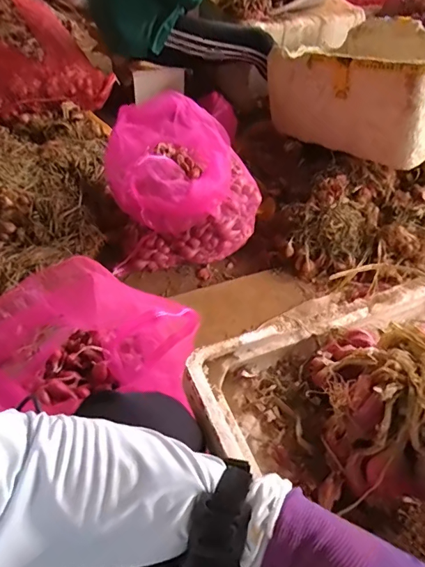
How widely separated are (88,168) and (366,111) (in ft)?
2.598

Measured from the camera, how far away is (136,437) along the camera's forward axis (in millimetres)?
310

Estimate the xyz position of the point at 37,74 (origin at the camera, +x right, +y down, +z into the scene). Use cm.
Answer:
(-52.7, -63.2, 132.0)

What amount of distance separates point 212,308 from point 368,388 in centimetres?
60.5

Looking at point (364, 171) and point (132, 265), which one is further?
point (364, 171)

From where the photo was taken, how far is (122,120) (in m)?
1.041

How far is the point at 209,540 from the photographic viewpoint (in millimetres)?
275

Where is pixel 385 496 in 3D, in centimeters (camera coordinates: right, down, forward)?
(15.3, 18.9, 38.7)

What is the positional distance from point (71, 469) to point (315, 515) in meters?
0.162

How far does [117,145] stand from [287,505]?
95.1cm

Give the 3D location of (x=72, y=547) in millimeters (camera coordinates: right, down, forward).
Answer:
(-95, 180, 298)

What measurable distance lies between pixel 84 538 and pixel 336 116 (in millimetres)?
1335

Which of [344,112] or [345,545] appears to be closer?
[345,545]

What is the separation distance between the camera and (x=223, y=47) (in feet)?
4.926

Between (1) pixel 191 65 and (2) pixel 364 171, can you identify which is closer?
(2) pixel 364 171

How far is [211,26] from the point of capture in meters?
1.436

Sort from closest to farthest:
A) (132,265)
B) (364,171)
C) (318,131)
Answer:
(132,265)
(364,171)
(318,131)

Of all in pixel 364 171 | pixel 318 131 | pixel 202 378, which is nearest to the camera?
pixel 202 378

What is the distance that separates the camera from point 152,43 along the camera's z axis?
137.1 cm

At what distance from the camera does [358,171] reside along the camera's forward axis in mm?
1291

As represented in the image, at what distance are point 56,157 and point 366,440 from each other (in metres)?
1.079

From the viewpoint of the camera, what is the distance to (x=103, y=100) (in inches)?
54.97

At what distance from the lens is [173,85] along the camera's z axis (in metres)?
1.537
